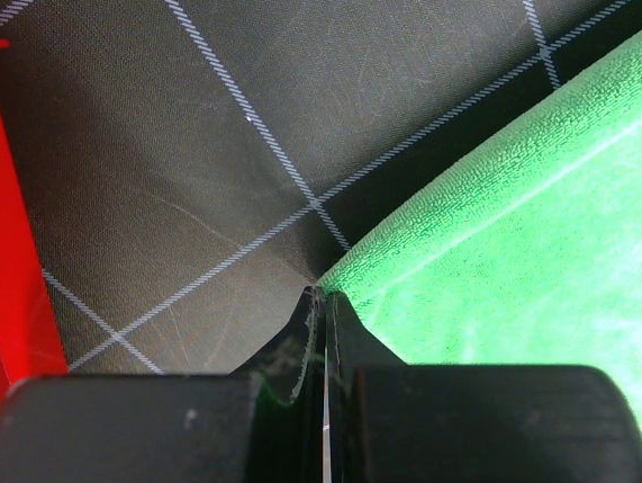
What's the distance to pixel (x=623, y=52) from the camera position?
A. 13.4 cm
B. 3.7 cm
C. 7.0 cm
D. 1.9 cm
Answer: A
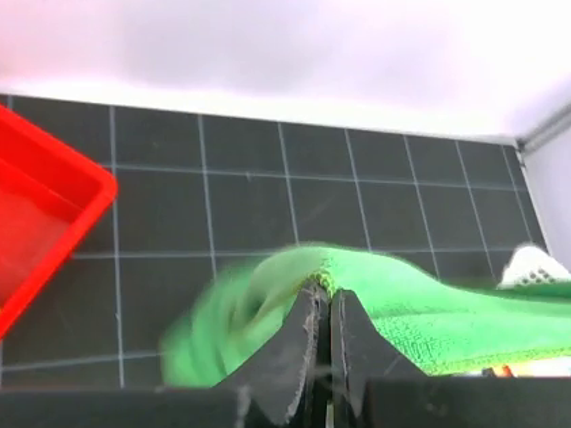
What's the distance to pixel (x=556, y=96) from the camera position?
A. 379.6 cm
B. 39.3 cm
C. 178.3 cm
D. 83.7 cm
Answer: D
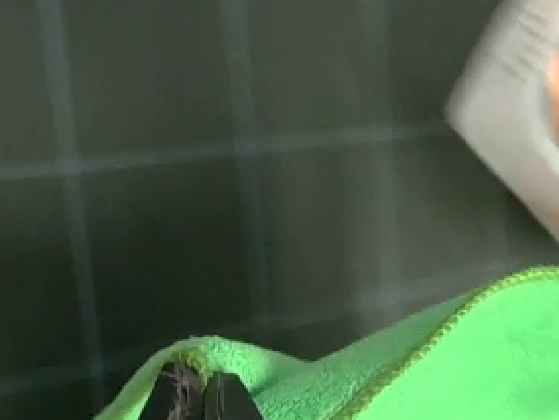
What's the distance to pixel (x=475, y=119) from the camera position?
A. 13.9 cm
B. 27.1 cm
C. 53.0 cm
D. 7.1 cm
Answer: C
